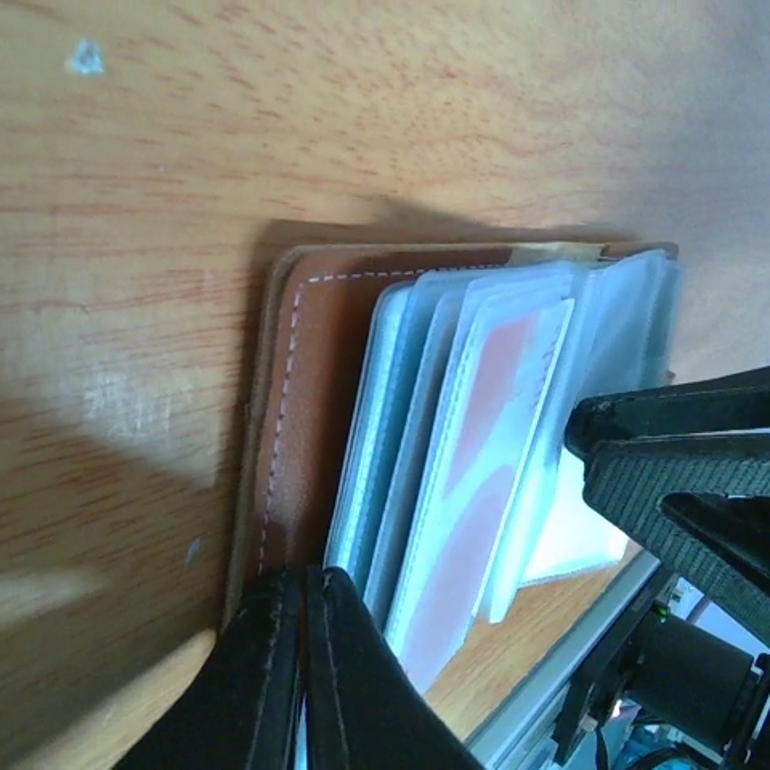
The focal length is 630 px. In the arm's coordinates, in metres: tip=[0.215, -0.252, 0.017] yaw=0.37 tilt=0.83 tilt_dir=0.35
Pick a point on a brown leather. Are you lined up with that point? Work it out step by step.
Brown leather: at (324, 289)
Going straight down, the gripper lands at: (262, 572)
Error right in the picture ≈ 0.007 m
Error up in the picture ≈ 0.047 m
Picture right, in the arm's axes = (cos(yaw), sin(yaw)) = (cos(0.37), sin(0.37)) = (0.932, 0.362)
Picture up, in the arm's axes = (-sin(yaw), cos(yaw)) = (-0.362, 0.932)
Move = error right · picture right + error up · picture up = 0.007 · (0.932, 0.362) + 0.047 · (-0.362, 0.932) = (-0.010, 0.046) m
Goal = tip + move = (0.215, -0.252) + (-0.010, 0.046) = (0.205, -0.206) m
Length of the move = √((-0.010)² + 0.046²) = 0.047 m
Lined up (within 0.02 m)? 0.047 ≥ 0.02, so no
